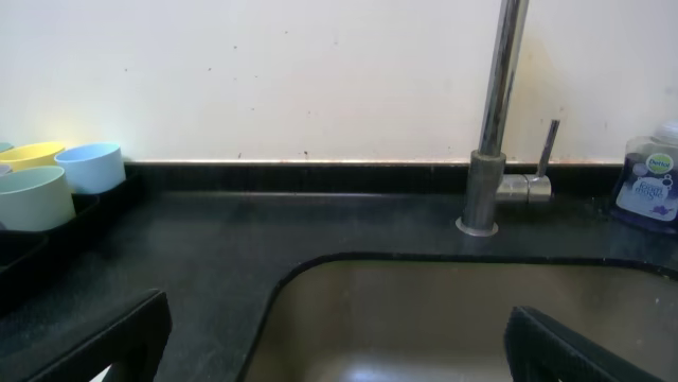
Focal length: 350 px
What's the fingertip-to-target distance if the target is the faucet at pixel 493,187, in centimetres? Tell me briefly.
roughly 34 cm
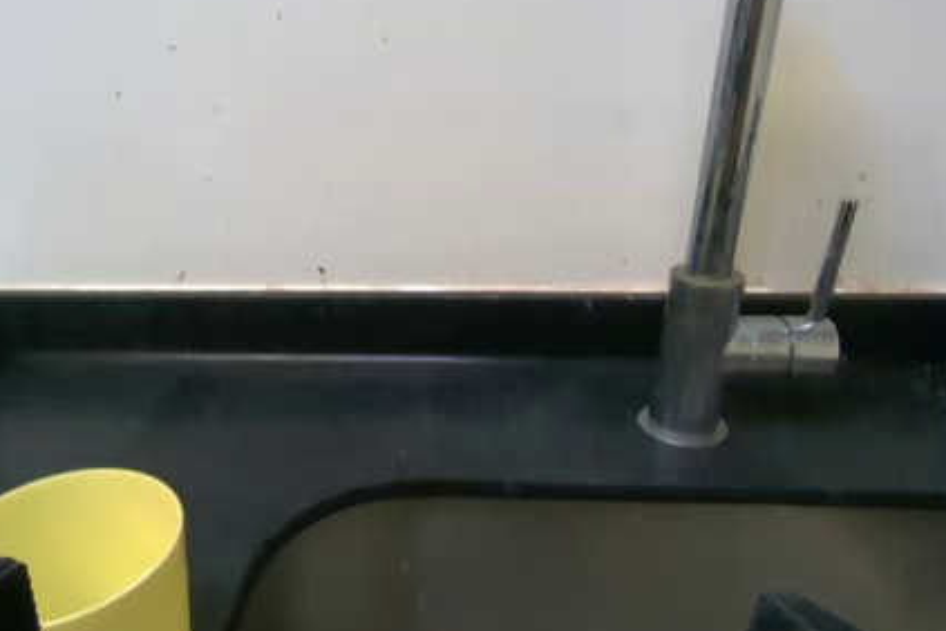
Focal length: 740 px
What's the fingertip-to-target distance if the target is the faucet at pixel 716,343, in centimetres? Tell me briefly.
roughly 34 cm
